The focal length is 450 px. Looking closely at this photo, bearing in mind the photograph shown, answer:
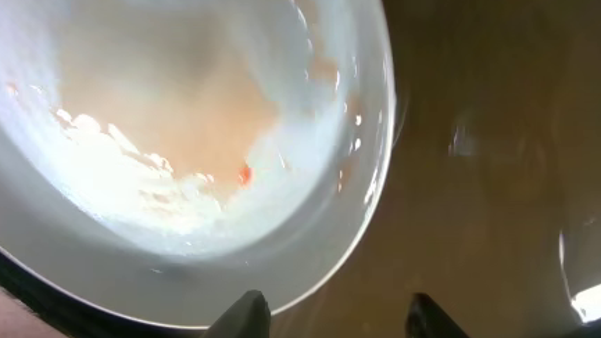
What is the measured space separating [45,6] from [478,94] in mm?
148

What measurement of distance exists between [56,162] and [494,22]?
0.571 ft

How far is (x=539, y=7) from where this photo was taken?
0.369ft

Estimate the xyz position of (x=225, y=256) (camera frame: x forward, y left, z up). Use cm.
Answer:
(18.5, 2.9, -3.5)

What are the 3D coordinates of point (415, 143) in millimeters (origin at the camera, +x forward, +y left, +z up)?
(140, -37, 8)

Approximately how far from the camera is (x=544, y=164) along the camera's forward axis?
0.13m

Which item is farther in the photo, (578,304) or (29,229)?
(29,229)

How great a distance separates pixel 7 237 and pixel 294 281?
0.12 meters

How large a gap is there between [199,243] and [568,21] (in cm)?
14.9

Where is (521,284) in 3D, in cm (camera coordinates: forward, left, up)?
(14.9, -7.5, -3.9)

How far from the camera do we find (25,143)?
192mm

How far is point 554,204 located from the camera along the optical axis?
0.437ft

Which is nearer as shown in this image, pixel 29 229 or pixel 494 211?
pixel 494 211

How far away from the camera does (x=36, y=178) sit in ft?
0.65

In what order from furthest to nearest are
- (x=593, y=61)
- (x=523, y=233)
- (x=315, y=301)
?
(x=315, y=301) → (x=523, y=233) → (x=593, y=61)

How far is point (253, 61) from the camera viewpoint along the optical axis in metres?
0.14

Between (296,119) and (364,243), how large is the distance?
5.2 cm

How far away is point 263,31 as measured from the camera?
0.14 metres

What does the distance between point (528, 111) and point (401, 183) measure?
0.04 metres

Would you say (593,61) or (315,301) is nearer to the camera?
(593,61)

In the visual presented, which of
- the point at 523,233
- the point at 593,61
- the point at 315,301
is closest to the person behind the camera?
the point at 593,61

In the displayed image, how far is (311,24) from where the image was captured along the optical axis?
0.13 meters

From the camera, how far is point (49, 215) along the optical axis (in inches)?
7.94
